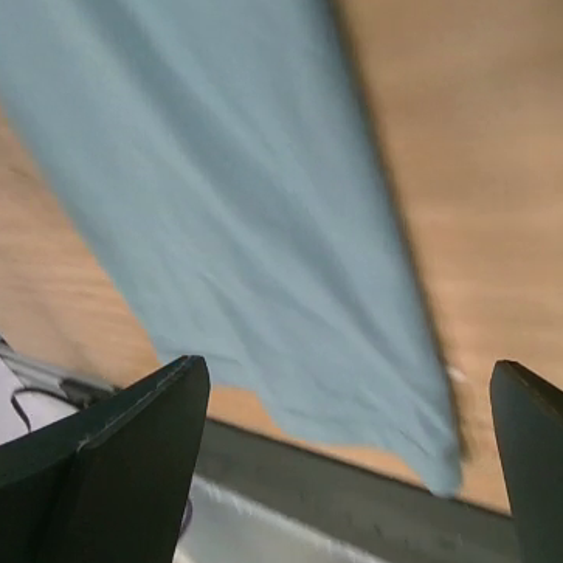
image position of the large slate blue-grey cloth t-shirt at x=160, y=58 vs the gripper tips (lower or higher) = higher
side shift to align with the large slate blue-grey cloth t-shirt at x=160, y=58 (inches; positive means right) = -3
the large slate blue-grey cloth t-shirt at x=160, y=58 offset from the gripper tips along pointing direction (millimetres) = 138
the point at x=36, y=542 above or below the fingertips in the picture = below
